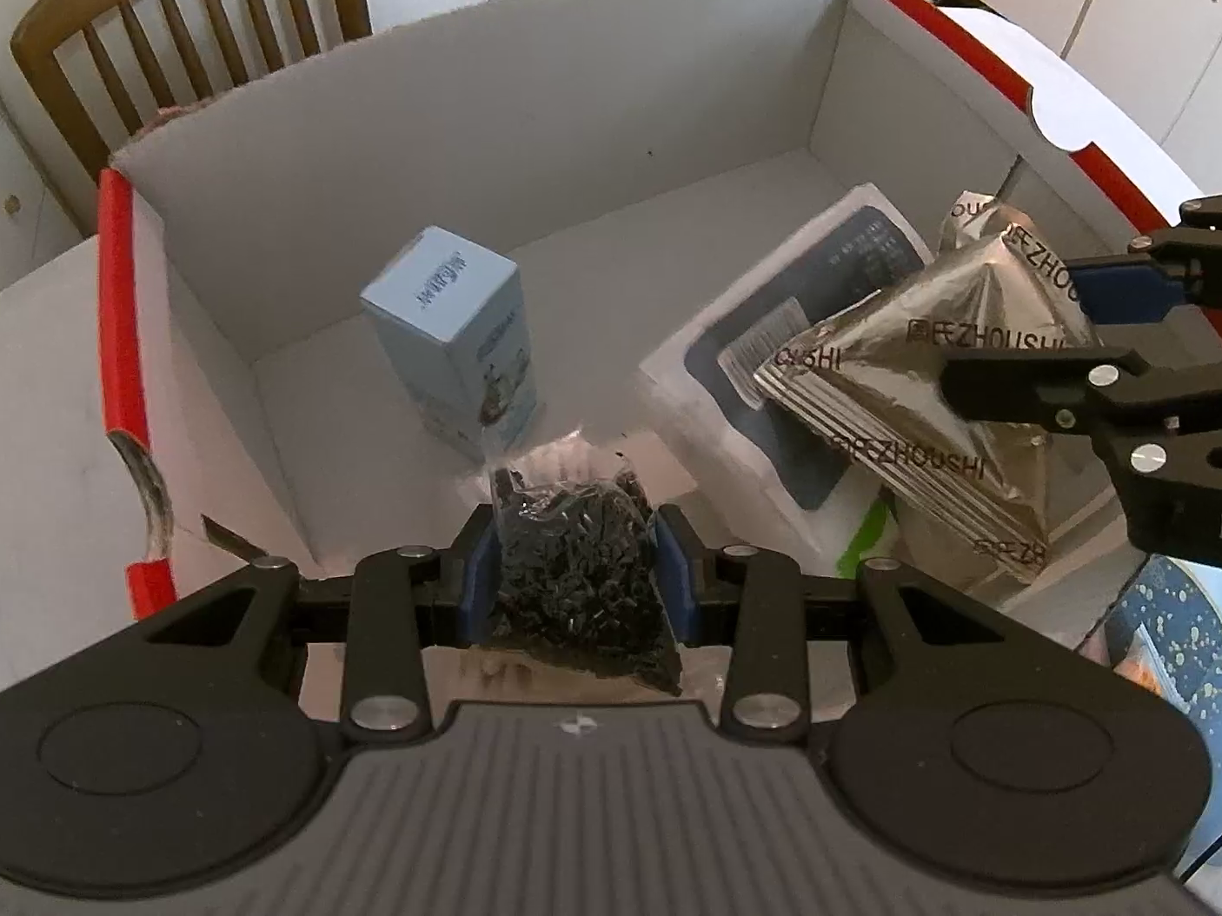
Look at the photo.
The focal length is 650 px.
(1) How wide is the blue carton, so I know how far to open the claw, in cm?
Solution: 4.0cm
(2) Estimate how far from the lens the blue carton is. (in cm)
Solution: 15.7cm
